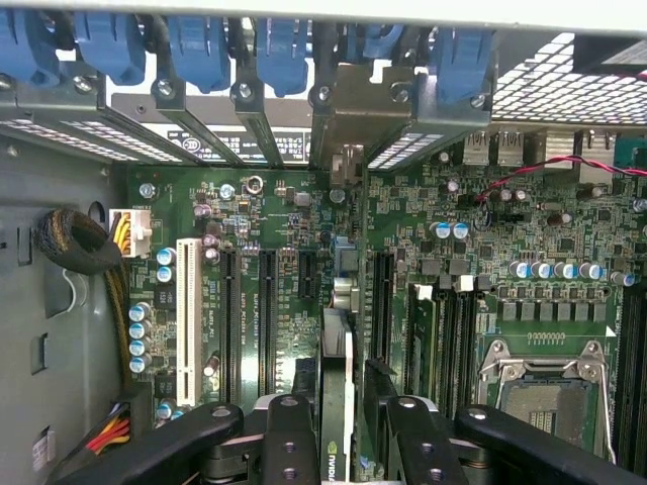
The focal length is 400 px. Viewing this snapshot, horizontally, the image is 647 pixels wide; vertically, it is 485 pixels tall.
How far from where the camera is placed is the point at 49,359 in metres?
0.159

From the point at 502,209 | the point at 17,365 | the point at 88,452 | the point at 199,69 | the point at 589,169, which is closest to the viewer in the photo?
the point at 199,69

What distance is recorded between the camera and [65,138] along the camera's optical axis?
0.139 metres

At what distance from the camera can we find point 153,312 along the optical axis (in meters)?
0.211

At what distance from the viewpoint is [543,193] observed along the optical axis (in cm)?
21.8

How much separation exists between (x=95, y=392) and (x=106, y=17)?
173mm

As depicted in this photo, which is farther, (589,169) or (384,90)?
(589,169)

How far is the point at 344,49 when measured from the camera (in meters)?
0.099

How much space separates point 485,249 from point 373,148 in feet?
0.349

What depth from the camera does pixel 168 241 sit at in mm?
210

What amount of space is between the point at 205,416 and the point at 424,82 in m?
0.101

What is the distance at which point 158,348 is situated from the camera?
0.697 feet

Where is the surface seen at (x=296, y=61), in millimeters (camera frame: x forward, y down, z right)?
(91, -43, -6)

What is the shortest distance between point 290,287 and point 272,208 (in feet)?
0.142

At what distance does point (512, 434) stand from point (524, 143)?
0.517 feet

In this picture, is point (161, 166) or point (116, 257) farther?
point (161, 166)

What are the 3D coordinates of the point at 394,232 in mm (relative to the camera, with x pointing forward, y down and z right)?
(216, -8, 39)

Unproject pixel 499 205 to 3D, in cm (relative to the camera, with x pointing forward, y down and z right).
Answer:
(21.6, -2.3, 9.7)

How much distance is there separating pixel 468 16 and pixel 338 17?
0.021 metres

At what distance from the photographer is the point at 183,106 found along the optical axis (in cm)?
10.4

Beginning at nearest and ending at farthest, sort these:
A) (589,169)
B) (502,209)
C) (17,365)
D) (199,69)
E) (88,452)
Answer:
1. (199,69)
2. (17,365)
3. (88,452)
4. (589,169)
5. (502,209)

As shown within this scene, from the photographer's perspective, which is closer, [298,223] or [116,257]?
[116,257]

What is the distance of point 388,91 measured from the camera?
0.101 meters
